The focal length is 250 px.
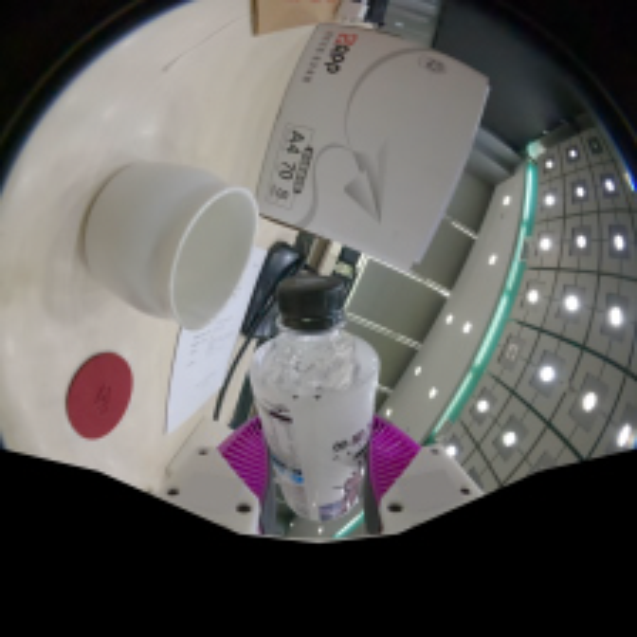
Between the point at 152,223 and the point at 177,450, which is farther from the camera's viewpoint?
the point at 177,450

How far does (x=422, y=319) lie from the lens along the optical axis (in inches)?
199.42

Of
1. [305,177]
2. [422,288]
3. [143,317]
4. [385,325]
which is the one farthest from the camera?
[385,325]

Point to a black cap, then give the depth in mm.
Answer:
(311, 291), 88 mm

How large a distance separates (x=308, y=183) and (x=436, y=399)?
13.285ft

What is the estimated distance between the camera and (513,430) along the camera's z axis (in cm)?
163.6

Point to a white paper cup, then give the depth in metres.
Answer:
[166, 237], 0.082 metres

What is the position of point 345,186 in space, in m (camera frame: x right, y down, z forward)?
(0.029, -0.148, 0.253)

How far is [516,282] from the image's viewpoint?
2.558 meters

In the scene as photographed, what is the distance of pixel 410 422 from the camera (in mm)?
3995

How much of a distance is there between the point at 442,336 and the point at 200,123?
486.2 cm

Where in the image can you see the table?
(72,285)

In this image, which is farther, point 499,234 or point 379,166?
point 499,234

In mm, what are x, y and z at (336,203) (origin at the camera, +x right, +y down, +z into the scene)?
(20, -132, 268)

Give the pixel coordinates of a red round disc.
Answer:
(103, 393)

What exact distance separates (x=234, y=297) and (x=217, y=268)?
9.16 inches

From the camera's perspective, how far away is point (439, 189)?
0.220 meters

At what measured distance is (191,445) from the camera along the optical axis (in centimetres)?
37.2

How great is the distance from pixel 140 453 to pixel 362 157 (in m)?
0.448

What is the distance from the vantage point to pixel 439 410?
326.7 cm

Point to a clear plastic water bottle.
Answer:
[311,399]

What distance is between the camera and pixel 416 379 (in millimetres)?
4650
